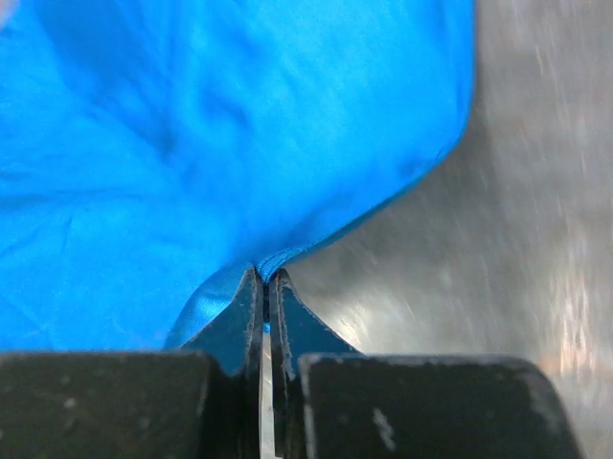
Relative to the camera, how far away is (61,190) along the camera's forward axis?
0.271 meters

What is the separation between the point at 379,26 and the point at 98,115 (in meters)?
0.198

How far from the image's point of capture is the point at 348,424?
0.102ft

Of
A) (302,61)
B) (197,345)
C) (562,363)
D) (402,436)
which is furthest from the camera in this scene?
(302,61)

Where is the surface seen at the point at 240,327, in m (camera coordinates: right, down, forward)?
(-0.015, 0.022, 0.090)

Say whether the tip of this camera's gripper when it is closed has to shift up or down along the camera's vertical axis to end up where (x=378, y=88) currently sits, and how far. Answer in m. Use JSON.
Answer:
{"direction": "up", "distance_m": 0.098}

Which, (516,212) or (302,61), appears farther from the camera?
(302,61)

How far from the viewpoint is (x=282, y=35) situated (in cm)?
25.0

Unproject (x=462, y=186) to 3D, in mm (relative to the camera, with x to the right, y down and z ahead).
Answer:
(86, -24, 238)

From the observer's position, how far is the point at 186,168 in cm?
27.2

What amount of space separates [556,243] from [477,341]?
0.065 meters

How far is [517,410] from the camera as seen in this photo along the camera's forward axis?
3.3cm

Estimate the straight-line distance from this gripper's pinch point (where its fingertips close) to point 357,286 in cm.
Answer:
12.4

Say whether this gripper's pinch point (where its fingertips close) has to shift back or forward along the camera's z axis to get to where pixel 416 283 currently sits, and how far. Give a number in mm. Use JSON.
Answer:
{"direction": "forward", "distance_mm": 98}

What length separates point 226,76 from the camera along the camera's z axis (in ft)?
0.868

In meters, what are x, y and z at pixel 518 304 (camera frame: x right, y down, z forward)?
(0.110, 0.039, 0.224)

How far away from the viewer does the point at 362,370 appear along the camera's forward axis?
0.111 ft

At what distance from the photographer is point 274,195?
0.852 ft

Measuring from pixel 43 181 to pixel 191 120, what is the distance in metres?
0.112

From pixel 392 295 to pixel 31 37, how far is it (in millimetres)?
309

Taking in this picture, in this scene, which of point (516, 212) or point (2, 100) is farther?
point (2, 100)

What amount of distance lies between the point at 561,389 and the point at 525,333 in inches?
1.19

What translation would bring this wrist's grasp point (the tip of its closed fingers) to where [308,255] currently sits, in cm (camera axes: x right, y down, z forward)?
(1.5, 0.0, 11.7)

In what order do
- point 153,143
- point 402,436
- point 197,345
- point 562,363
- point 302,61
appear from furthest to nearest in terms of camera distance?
1. point 153,143
2. point 302,61
3. point 562,363
4. point 197,345
5. point 402,436

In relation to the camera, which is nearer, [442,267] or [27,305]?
[442,267]

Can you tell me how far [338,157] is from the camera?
9.81 inches

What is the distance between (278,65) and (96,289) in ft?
0.612
